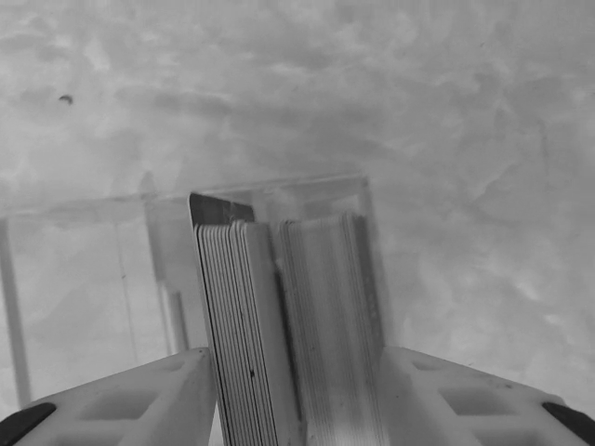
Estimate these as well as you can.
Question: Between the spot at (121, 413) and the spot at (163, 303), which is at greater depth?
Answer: the spot at (163, 303)

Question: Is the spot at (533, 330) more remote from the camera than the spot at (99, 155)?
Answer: yes

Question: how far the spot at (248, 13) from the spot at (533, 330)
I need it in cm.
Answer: about 20.2 centimetres

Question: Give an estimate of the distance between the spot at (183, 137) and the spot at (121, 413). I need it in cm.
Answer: about 11.5 centimetres

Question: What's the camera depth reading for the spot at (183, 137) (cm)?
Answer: about 15.6 centimetres

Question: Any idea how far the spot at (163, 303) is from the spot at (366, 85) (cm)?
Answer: about 13.4 centimetres

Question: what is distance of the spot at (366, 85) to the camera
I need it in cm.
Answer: about 17.2 centimetres

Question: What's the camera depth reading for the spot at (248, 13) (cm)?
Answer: about 16.5 centimetres

